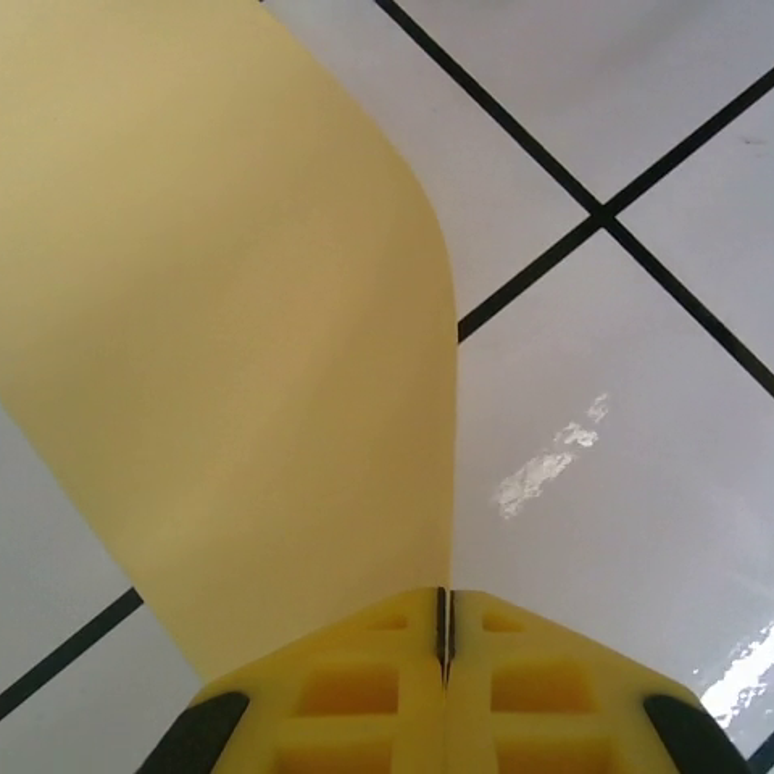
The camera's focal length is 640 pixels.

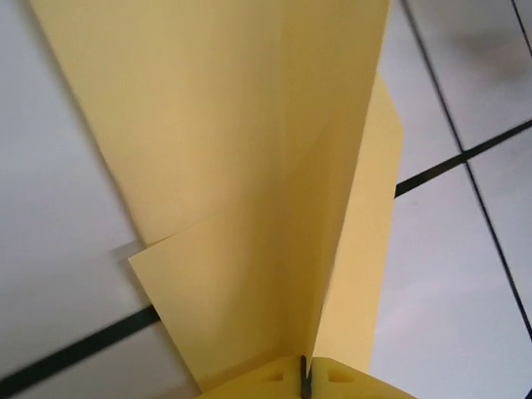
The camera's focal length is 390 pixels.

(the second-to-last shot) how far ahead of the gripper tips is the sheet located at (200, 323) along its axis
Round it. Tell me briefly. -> 6 centimetres.
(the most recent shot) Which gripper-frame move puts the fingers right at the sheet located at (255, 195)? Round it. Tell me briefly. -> 1 centimetre left, 4 centimetres up and 2 centimetres forward to reach the sheet located at (255, 195).
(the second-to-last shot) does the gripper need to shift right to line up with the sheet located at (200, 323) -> Nope.
